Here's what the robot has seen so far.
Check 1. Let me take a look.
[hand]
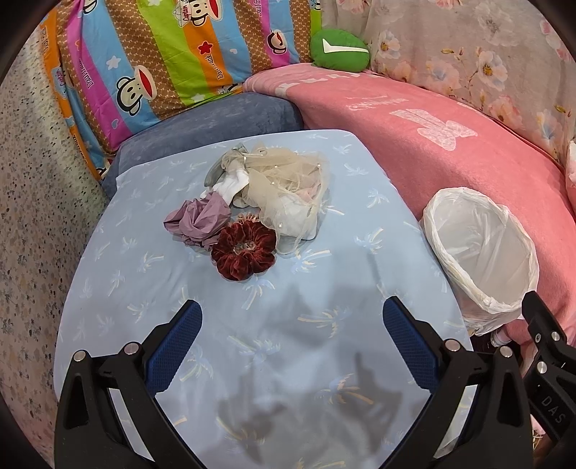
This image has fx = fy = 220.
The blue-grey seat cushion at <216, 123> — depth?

approximately 0.680 meters

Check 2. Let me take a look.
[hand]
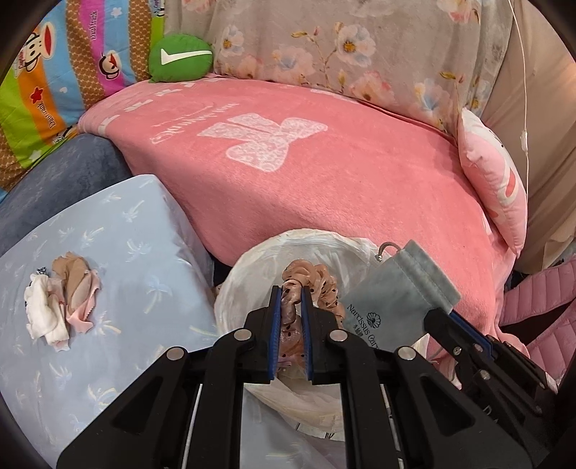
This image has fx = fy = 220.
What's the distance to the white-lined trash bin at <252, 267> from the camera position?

approximately 0.266 meters

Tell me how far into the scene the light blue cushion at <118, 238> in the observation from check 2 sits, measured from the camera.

approximately 0.270 meters

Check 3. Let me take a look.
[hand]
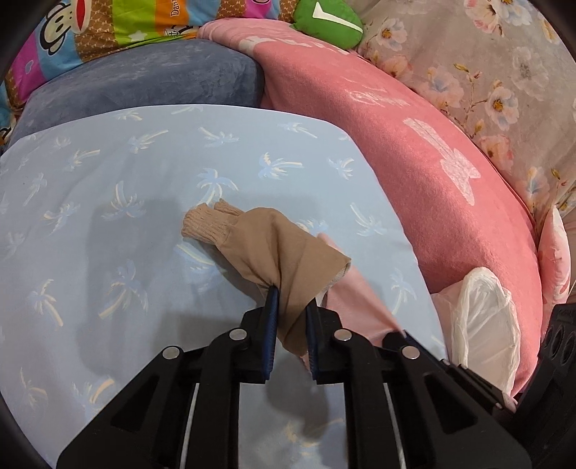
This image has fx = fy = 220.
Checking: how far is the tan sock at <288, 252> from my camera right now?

approximately 0.118 meters

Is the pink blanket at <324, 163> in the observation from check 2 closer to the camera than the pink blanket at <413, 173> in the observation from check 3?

no

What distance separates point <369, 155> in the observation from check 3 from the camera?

approximately 0.364 meters

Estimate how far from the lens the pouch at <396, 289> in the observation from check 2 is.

approximately 0.149 meters

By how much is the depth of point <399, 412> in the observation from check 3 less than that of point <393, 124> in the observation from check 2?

0.555 meters

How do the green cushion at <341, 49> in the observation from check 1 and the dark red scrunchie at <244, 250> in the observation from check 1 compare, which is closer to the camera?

the dark red scrunchie

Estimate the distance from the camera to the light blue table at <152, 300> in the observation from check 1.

approximately 0.255 meters

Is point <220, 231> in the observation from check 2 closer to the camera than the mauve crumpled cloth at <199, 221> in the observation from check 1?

no

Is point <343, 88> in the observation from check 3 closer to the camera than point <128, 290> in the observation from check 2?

no

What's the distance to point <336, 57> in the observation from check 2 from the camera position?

approximately 0.624 meters

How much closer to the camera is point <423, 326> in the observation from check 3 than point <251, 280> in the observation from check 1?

0.081 meters

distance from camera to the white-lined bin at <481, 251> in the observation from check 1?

approximately 0.355 meters

